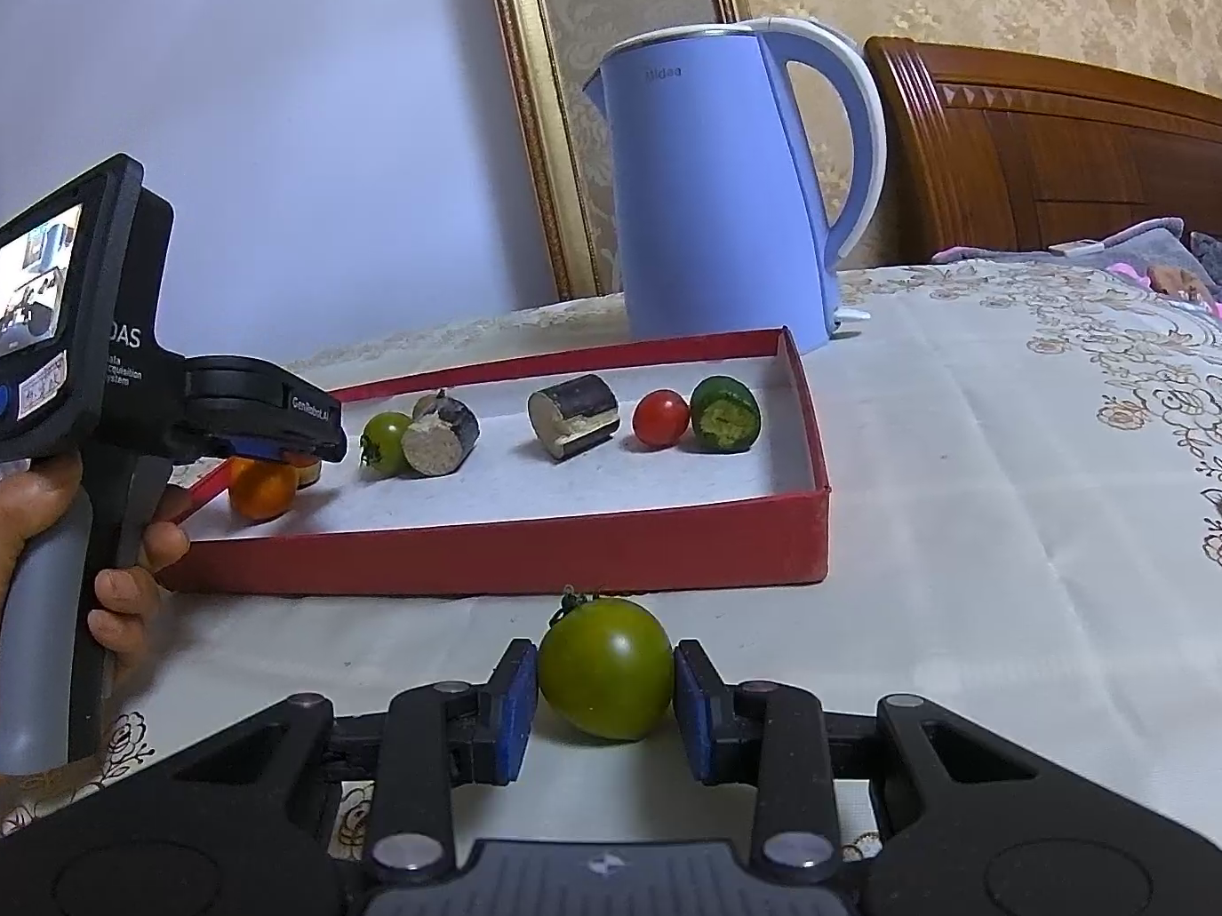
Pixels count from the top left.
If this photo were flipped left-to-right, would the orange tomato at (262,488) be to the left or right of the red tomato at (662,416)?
right

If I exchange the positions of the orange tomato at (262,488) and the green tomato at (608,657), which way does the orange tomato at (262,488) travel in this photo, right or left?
right

